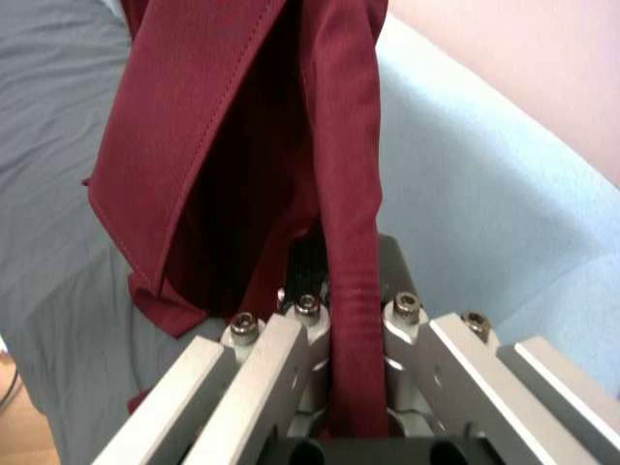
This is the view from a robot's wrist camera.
Question: How far back from the lens is pixel (105,339)?
a. 2.14 metres
b. 1.04 metres
c. 0.51 metres
Answer: c.

Question: How far do you reckon pixel (105,339) is from pixel (498,184)?
a. 0.31 metres
b. 0.67 metres
Answer: b.

Question: Depth of pixel (543,289) from the viewer?
a. 0.25 metres
b. 0.50 metres
c. 0.12 metres
Answer: b.

Question: Tell me how far into the scene pixel (94,432) sits, measured from the camera.
a. 0.32 metres
b. 0.62 metres
c. 0.87 metres
d. 0.44 metres
Answer: d.

Question: How far back from the lens is pixel (498,184)?
a. 0.32 metres
b. 0.12 metres
c. 0.20 metres
d. 0.51 metres
Answer: d.

